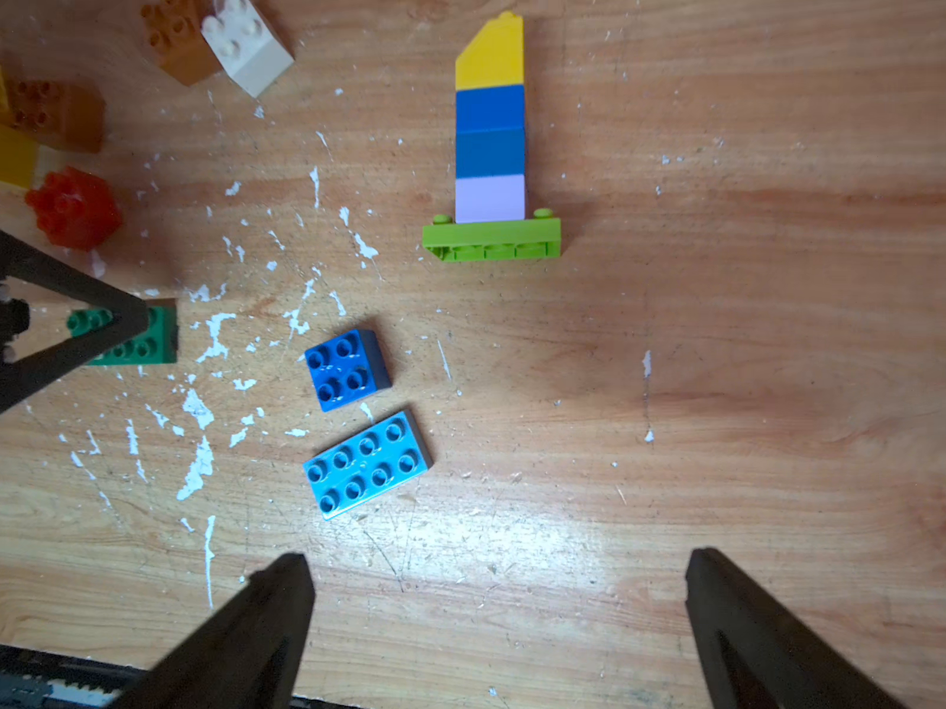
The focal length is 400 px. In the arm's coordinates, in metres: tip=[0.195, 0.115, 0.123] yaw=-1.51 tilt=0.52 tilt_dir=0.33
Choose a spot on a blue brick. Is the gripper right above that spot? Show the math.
Blue brick: at (374, 461)
Going straight down, the gripper lands at: (533, 459)
Error right in the picture ≈ -0.082 m
Error up in the picture ≈ -0.002 m
Picture right, in the arm's axes = (cos(yaw), sin(yaw)) = (cos(-1.51), sin(-1.51)) = (0.061, -0.998)
Picture up, in the arm's axes = (-sin(yaw), cos(yaw)) = (0.998, 0.061)
Move = error right × picture right + error up × picture up = -0.082 × (0.061, -0.998) + (-0.002) × (0.998, 0.061) = (-0.007, 0.082) m
Target = tip + move = (0.195, 0.115) + (-0.007, 0.082) = (0.188, 0.197) m
Length of the move = √((-0.007)² + 0.082²) = 0.082 m
Lined up (within 0.02 m)? 0.082 ≥ 0.02, so no
